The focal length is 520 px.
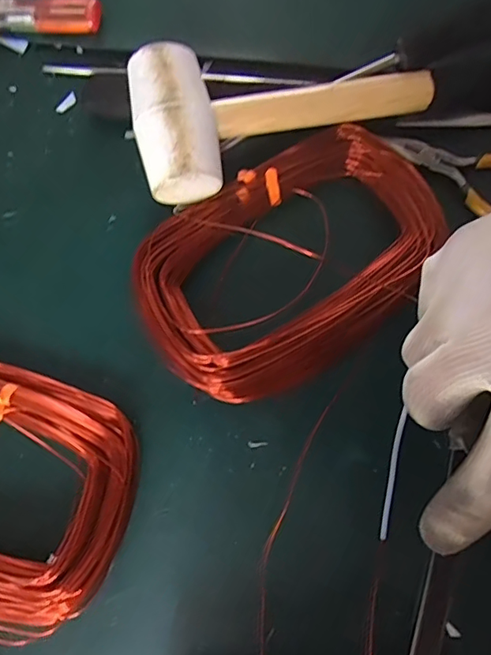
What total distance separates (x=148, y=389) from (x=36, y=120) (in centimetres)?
19.7

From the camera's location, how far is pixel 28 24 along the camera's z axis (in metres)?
0.346

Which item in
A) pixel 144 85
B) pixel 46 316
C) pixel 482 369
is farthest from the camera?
pixel 46 316

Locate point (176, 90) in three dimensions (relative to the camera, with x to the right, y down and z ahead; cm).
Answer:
(-3.7, -12.7, 27.7)

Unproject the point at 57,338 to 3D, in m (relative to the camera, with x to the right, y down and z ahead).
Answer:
(-0.114, 0.007, 0.320)

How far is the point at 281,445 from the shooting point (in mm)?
292

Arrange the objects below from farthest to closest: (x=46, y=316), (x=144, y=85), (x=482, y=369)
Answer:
1. (x=46, y=316)
2. (x=144, y=85)
3. (x=482, y=369)

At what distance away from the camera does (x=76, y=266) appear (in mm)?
329

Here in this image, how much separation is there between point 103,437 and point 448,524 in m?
0.179

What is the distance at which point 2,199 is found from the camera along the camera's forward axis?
34.0cm

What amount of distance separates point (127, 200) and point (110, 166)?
0.025m

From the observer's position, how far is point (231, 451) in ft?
0.970

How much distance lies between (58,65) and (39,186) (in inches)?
3.46

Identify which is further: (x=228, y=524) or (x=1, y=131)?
(x=1, y=131)

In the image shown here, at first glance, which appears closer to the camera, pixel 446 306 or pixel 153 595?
pixel 446 306

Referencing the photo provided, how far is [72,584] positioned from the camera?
274 mm

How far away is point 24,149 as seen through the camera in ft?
1.135

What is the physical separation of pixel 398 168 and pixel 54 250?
0.217 metres

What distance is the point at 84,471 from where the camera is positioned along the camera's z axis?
0.279 meters

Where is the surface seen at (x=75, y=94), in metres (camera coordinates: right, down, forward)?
(-0.113, -0.155, 0.347)

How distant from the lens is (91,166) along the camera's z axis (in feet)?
1.097

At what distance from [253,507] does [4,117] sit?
0.298m
